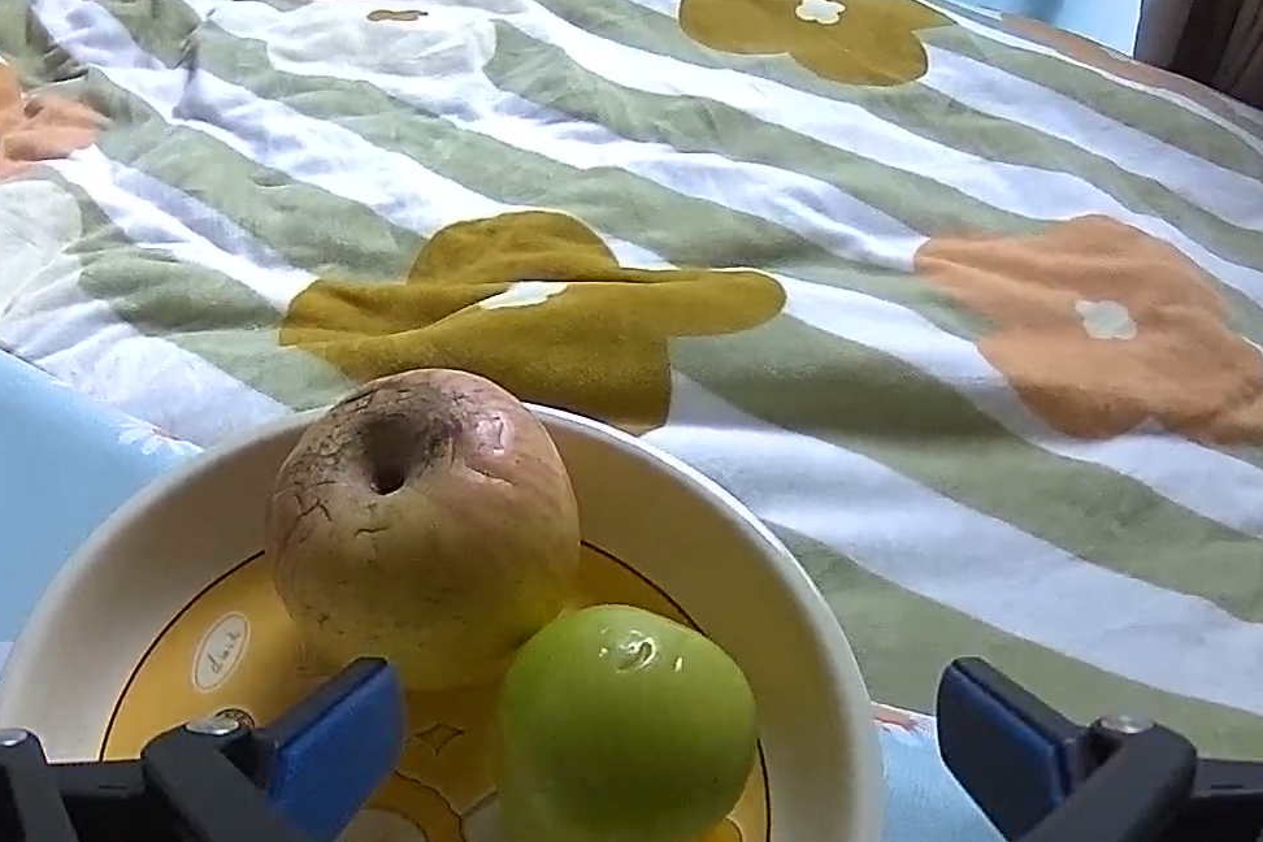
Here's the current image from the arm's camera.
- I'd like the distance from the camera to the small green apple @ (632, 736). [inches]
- Around 6.9 inches.
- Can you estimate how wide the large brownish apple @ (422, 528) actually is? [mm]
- Roughly 68 millimeters.
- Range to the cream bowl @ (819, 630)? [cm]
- Depth: 21.3 centimeters.
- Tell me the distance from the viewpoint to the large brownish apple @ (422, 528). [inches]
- Close to 7.4 inches.
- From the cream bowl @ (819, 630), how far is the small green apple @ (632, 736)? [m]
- Straight line: 0.057 meters.
